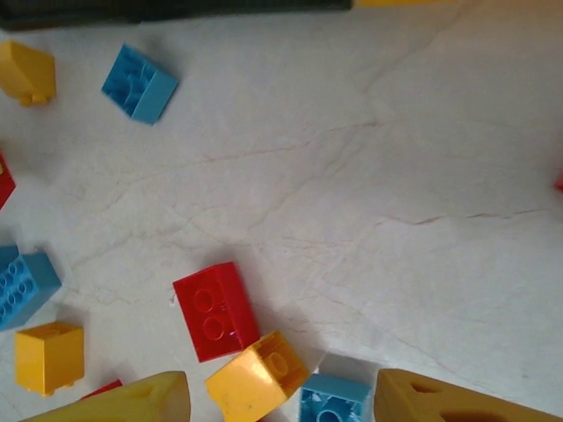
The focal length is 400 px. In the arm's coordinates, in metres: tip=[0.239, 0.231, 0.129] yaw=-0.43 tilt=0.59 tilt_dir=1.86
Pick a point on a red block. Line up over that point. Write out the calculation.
Red block: pixel (213, 299)
Going straight down, the gripper lands at: (373, 307)
Error right in the picture ≈ -0.082 m
Error up in the picture ≈ 0.002 m
Picture right, in the arm's axes = (cos(yaw), sin(yaw)) = (cos(-0.43), sin(-0.43)) = (0.909, -0.417)
Picture up, in the arm's axes = (-sin(yaw), cos(yaw)) = (0.417, 0.909)
Move = error right · picture right + error up · picture up = -0.082 · (0.909, -0.417) + 0.002 · (0.417, 0.909) = (-0.074, 0.036) m
Goal = tip + move = (0.239, 0.231) + (-0.074, 0.036) = (0.165, 0.267) m
Length of the move = √((-0.074)² + 0.036²) = 0.082 m
Lined up before the move (within 0.02 m)? 0.082 ≥ 0.02, so no
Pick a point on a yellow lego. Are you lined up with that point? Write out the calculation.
Yellow lego: pixel (257, 382)
Going straight down, the gripper lands at: (373, 307)
Error right in the picture ≈ -0.052 m
Error up in the picture ≈ -0.036 m
Picture right, in the arm's axes = (cos(yaw), sin(yaw)) = (cos(-0.43), sin(-0.43)) = (0.909, -0.417)
Picture up, in the arm's axes = (-sin(yaw), cos(yaw)) = (0.417, 0.909)
Move = error right · picture right + error up · picture up = -0.052 · (0.909, -0.417) + (-0.036) · (0.417, 0.909) = (-0.062, -0.011) m
Goal = tip + move = (0.239, 0.231) + (-0.062, -0.011) = (0.177, 0.220) m
Length of the move = √((-0.062)² + (-0.011)²) = 0.063 m
Lined up (within 0.02 m)? 0.063 ≥ 0.02, so no
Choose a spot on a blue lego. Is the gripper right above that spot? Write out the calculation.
Blue lego: pixel (139, 86)
Going straight down, the gripper lands at: (373, 307)
Error right in the picture ≈ -0.136 m
Error up in the picture ≈ 0.128 m
Picture right, in the arm's axes = (cos(yaw), sin(yaw)) = (cos(-0.43), sin(-0.43)) = (0.909, -0.417)
Picture up, in the arm's axes = (-sin(yaw), cos(yaw)) = (0.417, 0.909)
Move = error right · picture right + error up · picture up = -0.136 · (0.909, -0.417) + 0.128 · (0.417, 0.909) = (-0.070, 0.173) m
Goal = tip + move = (0.239, 0.231) + (-0.070, 0.173) = (0.169, 0.404) m
Length of the move = √((-0.070)² + 0.173²) = 0.187 m
Lined up (within 0.02 m)? 0.187 ≥ 0.02, so no
